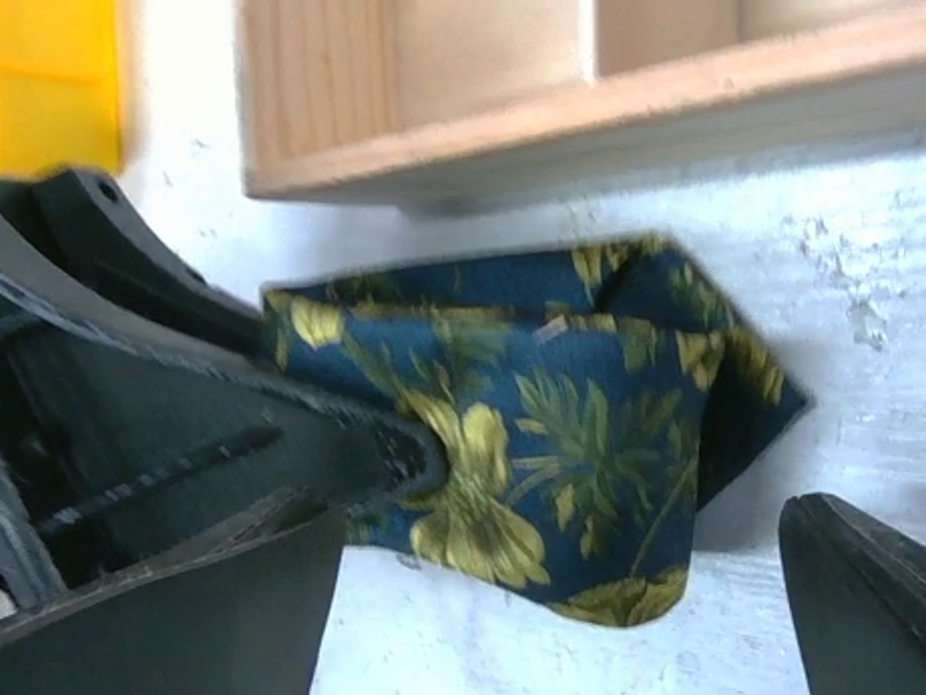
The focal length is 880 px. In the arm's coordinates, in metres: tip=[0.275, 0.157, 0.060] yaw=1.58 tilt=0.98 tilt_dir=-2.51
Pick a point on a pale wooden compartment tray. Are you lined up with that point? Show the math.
Pale wooden compartment tray: at (489, 55)
Where the gripper would land, going straight down: (601, 490)
Offset right in the picture ≈ -0.067 m
Offset up in the picture ≈ 0.095 m
Picture right, in the arm's axes = (cos(yaw), sin(yaw)) = (cos(1.58), sin(1.58)) = (-0.009, 1.000)
Picture up, in the arm's axes = (-sin(yaw), cos(yaw)) = (-1.000, -0.009)
Move = offset right * picture right + offset up * picture up = -0.067 * (-0.009, 1.000) + 0.095 * (-1.000, -0.009) = (-0.094, -0.068) m
Target = tip + move = (0.275, 0.157) + (-0.094, -0.068) = (0.181, 0.089) m
Length of the move = sqrt((-0.094)^2 + (-0.068)^2) = 0.116 m
Lined up (within 0.02 m)? 0.116 >= 0.02, so no
